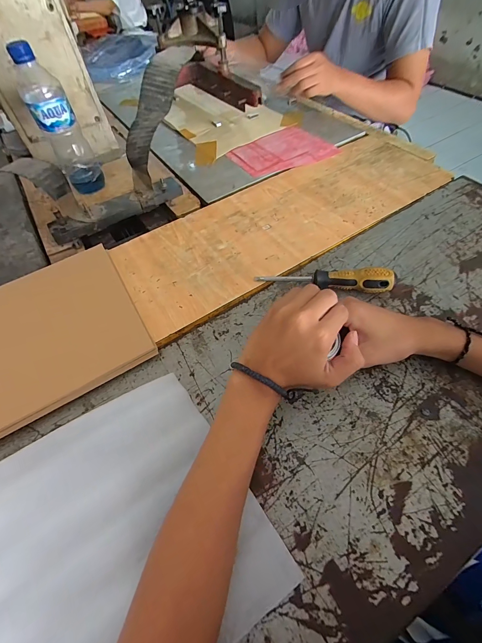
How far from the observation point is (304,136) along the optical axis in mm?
662

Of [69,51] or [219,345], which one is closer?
[219,345]

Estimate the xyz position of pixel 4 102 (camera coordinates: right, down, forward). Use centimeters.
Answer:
(-44.2, -40.9, 56.1)

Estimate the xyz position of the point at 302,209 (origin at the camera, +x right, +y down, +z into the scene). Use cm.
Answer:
(10.7, -19.4, 52.0)

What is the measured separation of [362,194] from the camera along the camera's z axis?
53.3cm

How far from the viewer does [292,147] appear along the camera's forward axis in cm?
63.8

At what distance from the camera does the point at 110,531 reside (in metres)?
0.266

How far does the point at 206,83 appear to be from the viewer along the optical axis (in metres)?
0.724

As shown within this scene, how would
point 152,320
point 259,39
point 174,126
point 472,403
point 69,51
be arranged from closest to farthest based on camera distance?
point 472,403, point 152,320, point 69,51, point 174,126, point 259,39

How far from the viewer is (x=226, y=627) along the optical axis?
241mm

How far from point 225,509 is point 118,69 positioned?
1334 millimetres

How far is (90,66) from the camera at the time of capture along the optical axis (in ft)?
3.350

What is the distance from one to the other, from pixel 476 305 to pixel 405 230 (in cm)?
15.3

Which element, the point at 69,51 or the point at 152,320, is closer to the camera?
the point at 152,320

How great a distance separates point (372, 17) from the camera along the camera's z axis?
769mm

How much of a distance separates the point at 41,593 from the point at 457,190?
0.743 m

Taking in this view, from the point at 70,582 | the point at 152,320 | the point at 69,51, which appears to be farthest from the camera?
the point at 69,51

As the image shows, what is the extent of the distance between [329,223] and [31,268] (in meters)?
0.491

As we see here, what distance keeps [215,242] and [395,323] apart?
298 millimetres

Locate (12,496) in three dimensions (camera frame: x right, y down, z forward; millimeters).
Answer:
(-202, 155, 266)

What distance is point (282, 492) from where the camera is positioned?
29.2cm

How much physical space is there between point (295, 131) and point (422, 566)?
76.4cm
